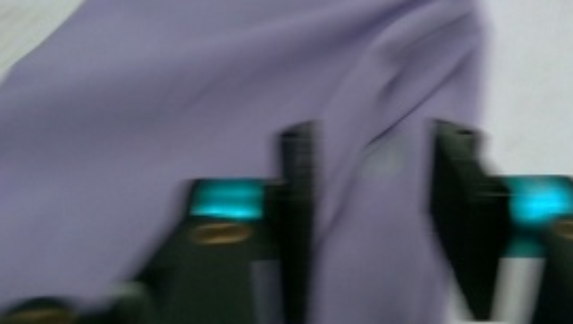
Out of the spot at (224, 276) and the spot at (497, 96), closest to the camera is the spot at (224, 276).
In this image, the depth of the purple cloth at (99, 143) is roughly 8.1in.
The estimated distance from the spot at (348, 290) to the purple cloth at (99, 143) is 4.9in.
